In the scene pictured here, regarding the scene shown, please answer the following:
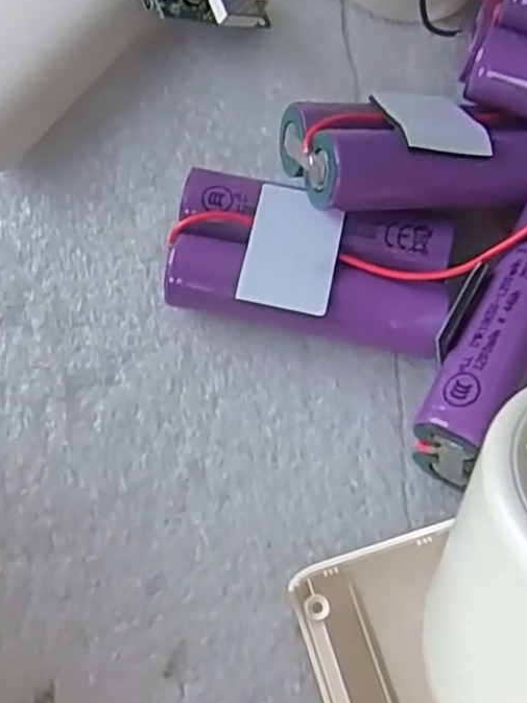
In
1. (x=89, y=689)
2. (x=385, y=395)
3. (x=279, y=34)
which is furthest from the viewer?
(x=279, y=34)

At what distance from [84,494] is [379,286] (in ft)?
0.268

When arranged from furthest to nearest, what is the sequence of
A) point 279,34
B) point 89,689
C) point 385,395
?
point 279,34 → point 385,395 → point 89,689

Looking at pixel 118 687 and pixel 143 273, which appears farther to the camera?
pixel 143 273

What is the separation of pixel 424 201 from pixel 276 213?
0.035 m

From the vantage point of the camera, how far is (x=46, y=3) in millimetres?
186

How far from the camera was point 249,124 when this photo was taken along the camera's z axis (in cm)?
19.8

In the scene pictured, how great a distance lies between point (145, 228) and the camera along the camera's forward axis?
0.622 feet

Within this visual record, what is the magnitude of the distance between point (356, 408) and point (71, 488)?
69 mm

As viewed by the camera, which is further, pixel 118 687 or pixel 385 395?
pixel 385 395

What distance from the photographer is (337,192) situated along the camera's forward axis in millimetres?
160

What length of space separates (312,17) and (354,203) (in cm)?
8.1

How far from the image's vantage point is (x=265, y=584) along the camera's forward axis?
0.540ft

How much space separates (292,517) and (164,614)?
0.113 ft

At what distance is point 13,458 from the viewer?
0.544 feet

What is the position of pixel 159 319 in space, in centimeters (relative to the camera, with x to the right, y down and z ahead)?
(-2.6, -0.8, 18.2)

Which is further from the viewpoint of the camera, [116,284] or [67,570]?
[116,284]

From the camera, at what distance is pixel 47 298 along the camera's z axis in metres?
0.181

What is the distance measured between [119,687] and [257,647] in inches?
1.16

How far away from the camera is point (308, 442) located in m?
0.175

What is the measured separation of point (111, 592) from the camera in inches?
6.35

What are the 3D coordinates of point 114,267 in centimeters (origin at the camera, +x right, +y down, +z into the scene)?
(-3.8, -2.2, 18.5)

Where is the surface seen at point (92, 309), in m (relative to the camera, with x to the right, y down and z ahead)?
(-0.043, -0.011, 0.181)
